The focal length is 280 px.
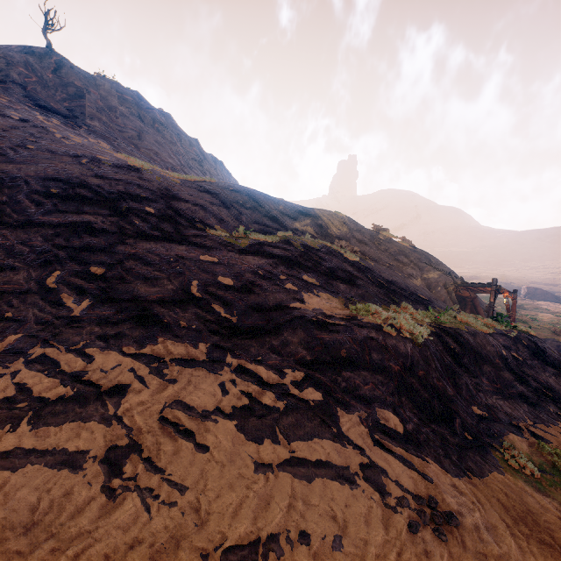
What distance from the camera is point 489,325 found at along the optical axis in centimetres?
970

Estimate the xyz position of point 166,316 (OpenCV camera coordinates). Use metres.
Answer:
(-2.32, 0.72, 5.69)

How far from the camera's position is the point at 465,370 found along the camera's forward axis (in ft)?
22.6

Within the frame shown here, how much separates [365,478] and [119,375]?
364 cm

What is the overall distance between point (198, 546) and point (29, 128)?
18966mm

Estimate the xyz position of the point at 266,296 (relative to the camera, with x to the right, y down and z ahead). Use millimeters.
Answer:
(-358, 401, 6938)

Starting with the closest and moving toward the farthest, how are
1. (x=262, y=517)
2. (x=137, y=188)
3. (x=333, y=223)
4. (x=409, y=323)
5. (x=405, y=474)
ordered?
(x=262, y=517)
(x=405, y=474)
(x=409, y=323)
(x=137, y=188)
(x=333, y=223)

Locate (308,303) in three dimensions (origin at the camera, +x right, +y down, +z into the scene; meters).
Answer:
(0.69, 0.58, 6.98)

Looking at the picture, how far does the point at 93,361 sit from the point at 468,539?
538 cm

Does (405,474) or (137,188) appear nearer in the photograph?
(405,474)

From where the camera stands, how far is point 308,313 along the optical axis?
6.32 meters

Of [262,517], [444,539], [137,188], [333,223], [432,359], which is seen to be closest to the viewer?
[262,517]

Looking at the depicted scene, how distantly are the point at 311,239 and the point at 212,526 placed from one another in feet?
32.2

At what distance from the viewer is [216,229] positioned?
10180mm

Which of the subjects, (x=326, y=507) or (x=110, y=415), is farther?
(x=110, y=415)

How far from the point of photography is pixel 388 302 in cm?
945

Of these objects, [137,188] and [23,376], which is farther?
[137,188]

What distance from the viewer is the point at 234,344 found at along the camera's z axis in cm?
529

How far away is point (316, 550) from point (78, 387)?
11.5ft

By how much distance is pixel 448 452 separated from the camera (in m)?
4.51

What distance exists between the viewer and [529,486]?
434 cm

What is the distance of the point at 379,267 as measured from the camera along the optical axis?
43.4 feet

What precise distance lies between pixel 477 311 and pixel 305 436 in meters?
21.1
